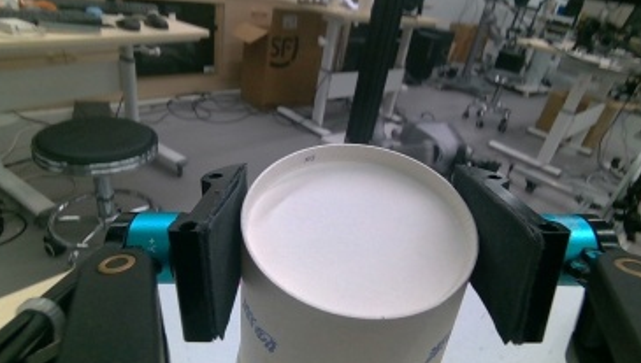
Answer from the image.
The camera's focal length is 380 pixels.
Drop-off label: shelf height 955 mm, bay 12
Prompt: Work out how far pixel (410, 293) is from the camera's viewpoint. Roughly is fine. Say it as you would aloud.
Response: seven centimetres

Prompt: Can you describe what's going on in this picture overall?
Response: A gripper with two black jaws is holding a white round container in what looks like a lab or workshop. Behind it are desks, a black stool, a cardboard box and cables lying on a grey floor.

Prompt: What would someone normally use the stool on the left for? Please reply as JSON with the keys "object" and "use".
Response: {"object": "stool", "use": "sitting on"}

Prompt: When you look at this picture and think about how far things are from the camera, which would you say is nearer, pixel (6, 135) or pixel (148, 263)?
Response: pixel (148, 263)

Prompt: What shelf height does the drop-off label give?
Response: The label gives a shelf height of 955 mm.

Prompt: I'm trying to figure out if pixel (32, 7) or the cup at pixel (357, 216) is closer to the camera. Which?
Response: the cup at pixel (357, 216)

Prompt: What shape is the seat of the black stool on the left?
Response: The stool's seat is round, like a thick disc.

